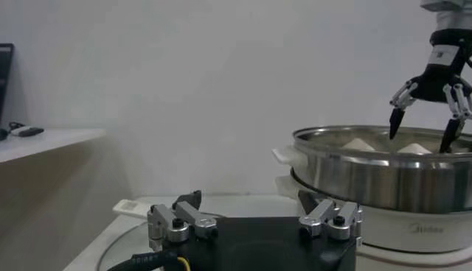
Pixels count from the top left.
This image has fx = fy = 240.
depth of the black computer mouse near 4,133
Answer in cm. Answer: 49.7 cm.
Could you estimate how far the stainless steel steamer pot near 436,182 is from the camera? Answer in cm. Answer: 27.9 cm.
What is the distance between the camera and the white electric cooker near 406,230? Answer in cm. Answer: 29.6 cm.
